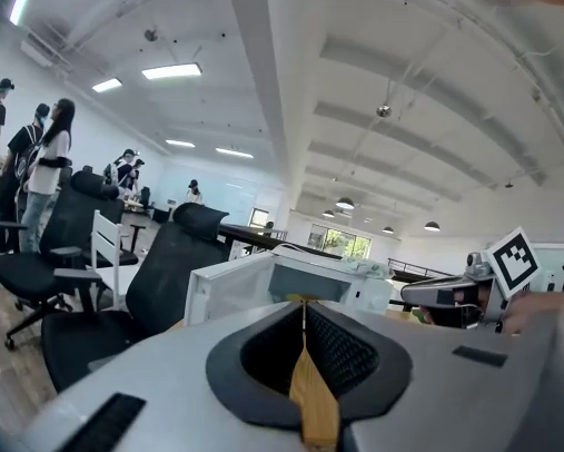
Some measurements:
1. Estimate depth: the point at (425, 303). Report lengths in millimetres. Leave out the unit.
171
2. I'd like the distance from the camera to the point at (172, 251). Report lengths in millimetres. Leave out the unit.
793
3. Which one's further back, the point at (215, 244) or the point at (370, 81)?
point at (370, 81)
4. How big is the depth gap between the point at (177, 120) and the point at (418, 109) in millimetres? Leave out the unit.
2487
